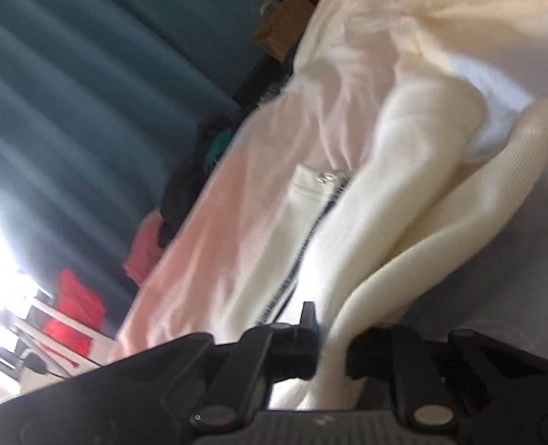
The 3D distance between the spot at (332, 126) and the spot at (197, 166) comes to ninety-five centimetres.
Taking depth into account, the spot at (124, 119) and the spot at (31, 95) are forty-six centimetres apart.
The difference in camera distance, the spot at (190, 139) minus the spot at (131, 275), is twenty-two centimetres.
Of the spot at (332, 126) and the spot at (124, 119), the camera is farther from the spot at (124, 119).
